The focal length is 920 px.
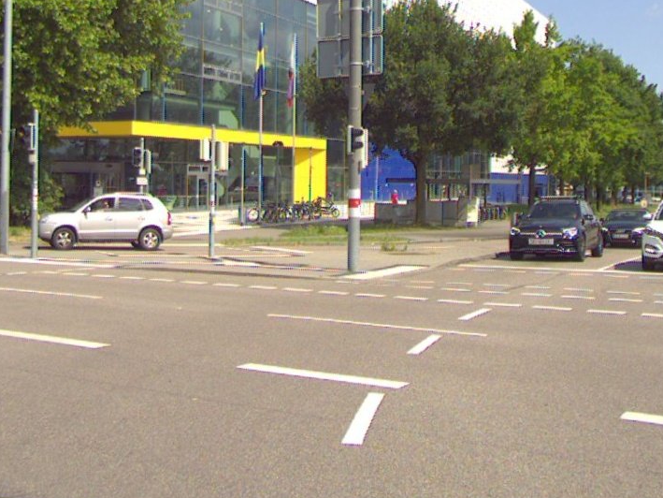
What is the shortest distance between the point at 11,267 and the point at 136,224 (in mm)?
10935

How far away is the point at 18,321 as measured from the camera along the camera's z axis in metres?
9.74

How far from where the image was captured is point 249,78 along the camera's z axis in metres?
47.8

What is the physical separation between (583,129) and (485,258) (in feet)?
156

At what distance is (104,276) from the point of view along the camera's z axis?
1559cm

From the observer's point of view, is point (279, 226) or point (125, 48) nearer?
point (125, 48)

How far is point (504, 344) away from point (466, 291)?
5.28m

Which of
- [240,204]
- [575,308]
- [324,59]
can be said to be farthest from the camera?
[240,204]

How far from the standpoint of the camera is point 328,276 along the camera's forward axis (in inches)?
658

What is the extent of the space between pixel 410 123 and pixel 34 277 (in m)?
27.5

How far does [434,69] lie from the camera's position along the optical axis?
4041cm

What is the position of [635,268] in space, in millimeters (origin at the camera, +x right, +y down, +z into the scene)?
(6270, 333, 20408)

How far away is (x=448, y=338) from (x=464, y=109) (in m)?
34.1

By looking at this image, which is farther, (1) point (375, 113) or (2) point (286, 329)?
(1) point (375, 113)

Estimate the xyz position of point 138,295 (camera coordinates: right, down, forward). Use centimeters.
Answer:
(-269, 62, 1271)

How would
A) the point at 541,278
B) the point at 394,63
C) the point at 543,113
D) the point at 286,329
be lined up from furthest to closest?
the point at 543,113
the point at 394,63
the point at 541,278
the point at 286,329

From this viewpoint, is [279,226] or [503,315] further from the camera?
[279,226]

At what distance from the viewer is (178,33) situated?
122ft

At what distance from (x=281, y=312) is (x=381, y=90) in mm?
31745

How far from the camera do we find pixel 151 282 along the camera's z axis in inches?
579

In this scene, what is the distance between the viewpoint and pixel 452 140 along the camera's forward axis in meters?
47.9

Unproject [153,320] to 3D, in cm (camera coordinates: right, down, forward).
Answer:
(-201, 78, 1028)

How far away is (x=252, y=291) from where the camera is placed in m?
13.9
